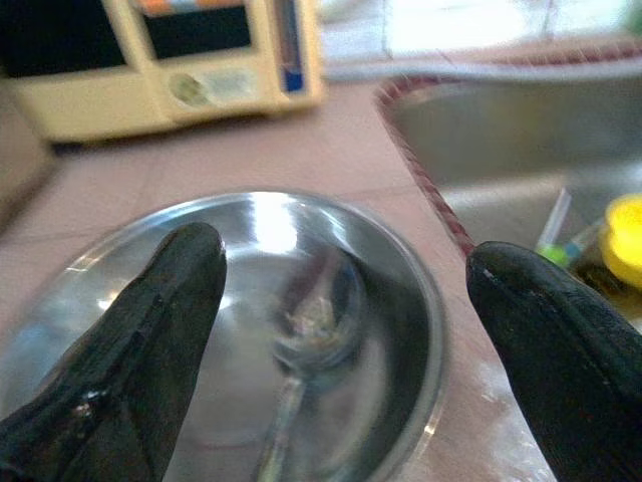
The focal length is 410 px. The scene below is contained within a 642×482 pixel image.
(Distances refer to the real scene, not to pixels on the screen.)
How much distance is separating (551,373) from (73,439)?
7.5 cm

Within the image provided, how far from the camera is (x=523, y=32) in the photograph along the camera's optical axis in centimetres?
45.4

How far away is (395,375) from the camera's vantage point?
0.149 m

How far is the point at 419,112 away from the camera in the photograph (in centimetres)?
39.6

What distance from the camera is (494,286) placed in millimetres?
89

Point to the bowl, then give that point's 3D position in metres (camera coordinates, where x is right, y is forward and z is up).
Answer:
(236, 351), at (-0.038, 0.174, -0.048)

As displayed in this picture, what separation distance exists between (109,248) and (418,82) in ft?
1.074

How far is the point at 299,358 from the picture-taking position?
169 millimetres

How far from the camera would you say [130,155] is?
317 mm

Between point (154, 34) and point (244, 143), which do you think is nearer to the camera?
point (154, 34)

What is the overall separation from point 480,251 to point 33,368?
15.8cm

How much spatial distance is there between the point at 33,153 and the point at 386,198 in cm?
23.4

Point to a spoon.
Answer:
[302, 335]

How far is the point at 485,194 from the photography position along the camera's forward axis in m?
0.464

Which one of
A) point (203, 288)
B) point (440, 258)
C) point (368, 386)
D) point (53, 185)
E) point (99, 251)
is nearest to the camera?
point (203, 288)

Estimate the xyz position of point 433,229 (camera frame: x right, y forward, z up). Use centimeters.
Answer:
(6.4, 23.1, 0.6)

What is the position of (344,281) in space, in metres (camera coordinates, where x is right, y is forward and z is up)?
(0.010, 0.186, -0.019)

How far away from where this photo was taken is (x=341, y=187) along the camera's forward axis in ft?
0.878

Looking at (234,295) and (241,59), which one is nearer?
(234,295)
